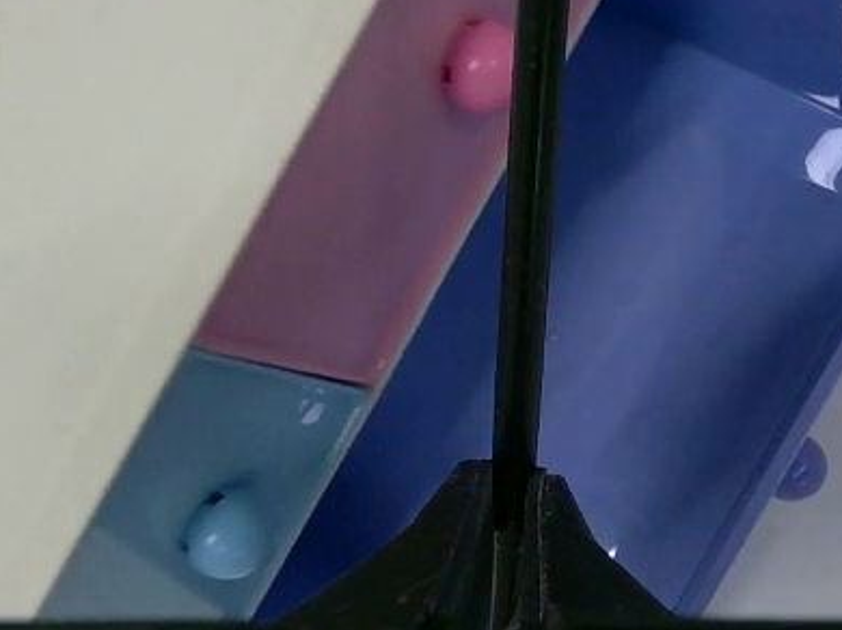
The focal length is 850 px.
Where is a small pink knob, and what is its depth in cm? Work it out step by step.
Position in the image: (480, 59)
Opposite edges: (473, 110), (480, 20)
Apparent size = √((480 - 473)² + (110 - 20)²) = 90 px
Physical size ≈ 1.8 cm
Distance from the camera = focal length × physical size / apparent size = 850 × 1.8 / 90 = 17.0 cm
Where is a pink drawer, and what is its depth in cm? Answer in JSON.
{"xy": [394, 171], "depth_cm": 17.2}
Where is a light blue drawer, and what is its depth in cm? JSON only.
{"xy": [234, 454], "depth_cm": 17.3}
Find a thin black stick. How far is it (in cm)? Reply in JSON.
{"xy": [540, 96], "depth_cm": 11.8}
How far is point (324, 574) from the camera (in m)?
0.28
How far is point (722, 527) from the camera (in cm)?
26.8
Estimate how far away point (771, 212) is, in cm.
27.8
